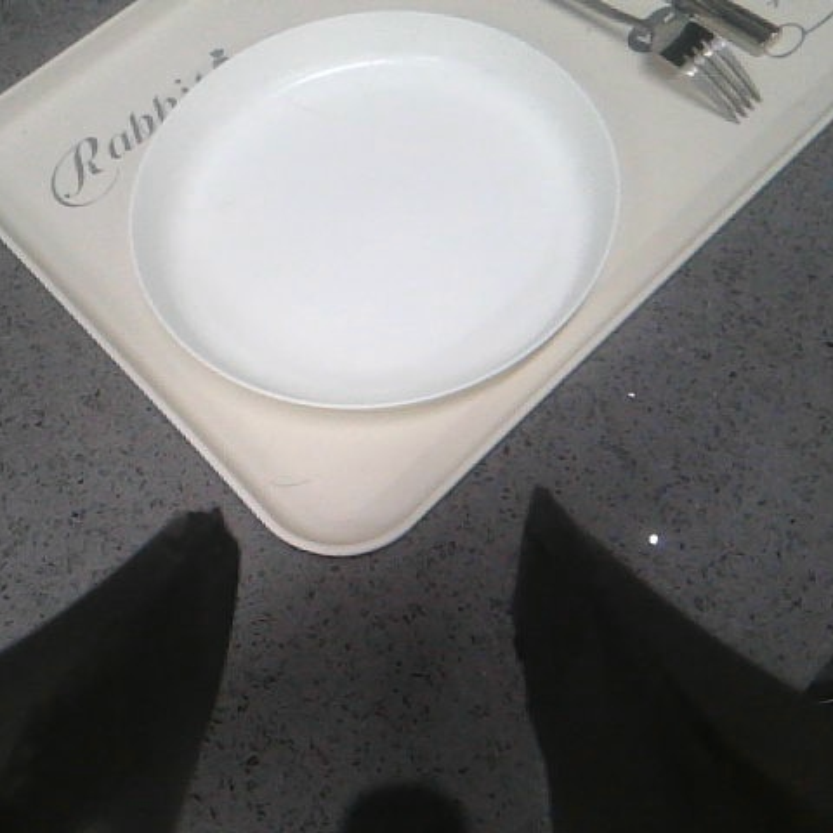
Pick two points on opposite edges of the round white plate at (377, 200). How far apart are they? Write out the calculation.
True span ≈ 18.4 cm
Edge pixels: (132, 209), (616, 209)
Apparent span = 616 − 132 = 484 px
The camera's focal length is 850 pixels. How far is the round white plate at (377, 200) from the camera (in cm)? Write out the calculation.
Depth = focal length × true span / apparent span = 850 × 18.4 / 484 = 32.3 cm
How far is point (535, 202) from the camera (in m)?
0.332
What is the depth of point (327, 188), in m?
0.347
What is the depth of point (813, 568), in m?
0.264
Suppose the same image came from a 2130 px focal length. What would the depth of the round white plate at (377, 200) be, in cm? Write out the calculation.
Depth = focal length × true span / apparent span = 2130 × 18.4 / 484 = 81.0 cm
